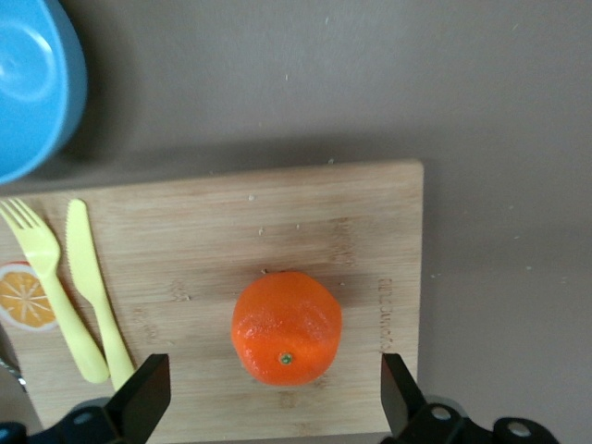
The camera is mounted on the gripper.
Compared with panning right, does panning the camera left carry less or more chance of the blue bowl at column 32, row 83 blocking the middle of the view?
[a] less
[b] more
b
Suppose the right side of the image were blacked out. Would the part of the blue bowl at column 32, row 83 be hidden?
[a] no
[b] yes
a
